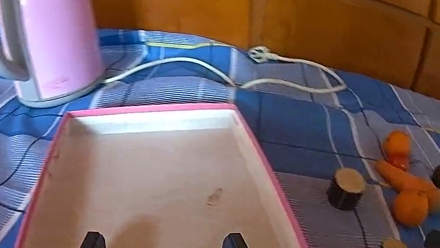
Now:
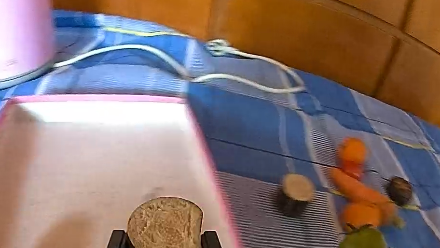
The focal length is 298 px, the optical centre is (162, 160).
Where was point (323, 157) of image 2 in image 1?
[370, 151]
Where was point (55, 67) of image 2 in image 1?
[105, 83]
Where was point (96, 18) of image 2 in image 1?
[138, 34]
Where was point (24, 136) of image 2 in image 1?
[82, 148]
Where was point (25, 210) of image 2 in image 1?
[90, 217]
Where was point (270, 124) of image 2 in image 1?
[317, 124]
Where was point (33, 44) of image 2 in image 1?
[81, 62]
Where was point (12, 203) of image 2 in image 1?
[76, 211]
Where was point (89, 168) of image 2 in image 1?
[149, 175]
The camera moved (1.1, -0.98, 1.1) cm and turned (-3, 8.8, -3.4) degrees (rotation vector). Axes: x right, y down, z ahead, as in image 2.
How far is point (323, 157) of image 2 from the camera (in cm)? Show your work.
In image 1: (370, 151)
Lens distortion: too large to triangulate
Depth ≈ 32.9 cm
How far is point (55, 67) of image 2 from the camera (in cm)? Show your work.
In image 1: (105, 83)
Lens distortion: too large to triangulate
Depth ≈ 39.6 cm
